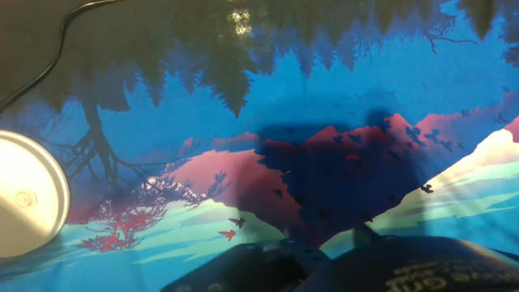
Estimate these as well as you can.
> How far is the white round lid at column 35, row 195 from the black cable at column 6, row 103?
~11 cm
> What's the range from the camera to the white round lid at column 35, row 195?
Maybe 40 cm.
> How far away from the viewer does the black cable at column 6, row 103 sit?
I'd estimate 40 cm.
